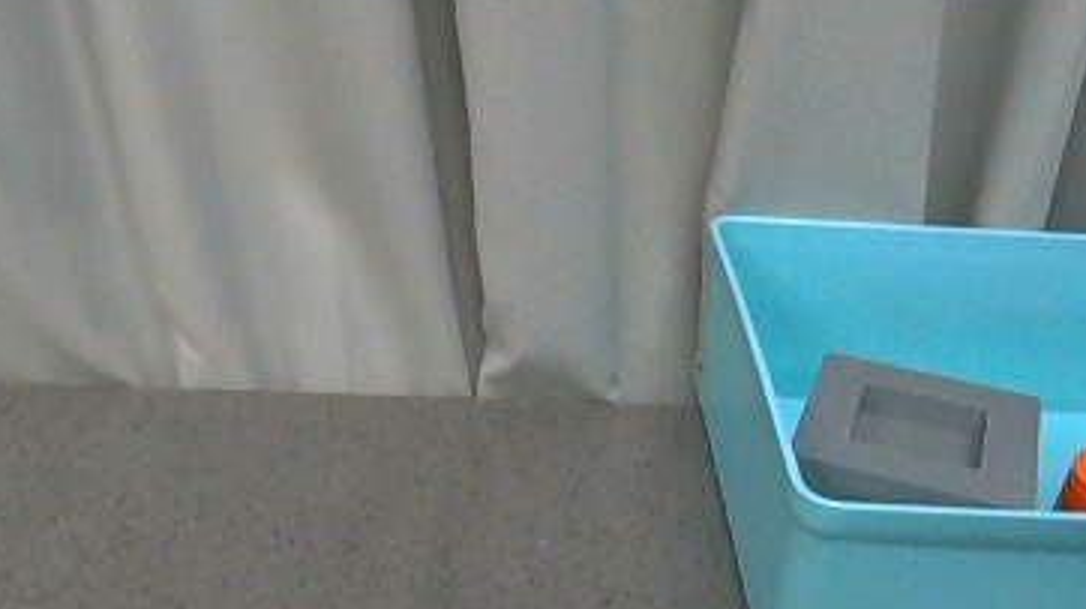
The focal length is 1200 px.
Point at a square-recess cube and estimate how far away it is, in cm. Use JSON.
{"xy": [886, 436], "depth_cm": 48.2}
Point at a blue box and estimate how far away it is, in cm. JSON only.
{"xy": [877, 601], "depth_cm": 42.8}
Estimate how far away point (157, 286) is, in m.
0.626
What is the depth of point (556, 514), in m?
0.568
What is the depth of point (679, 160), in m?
0.593
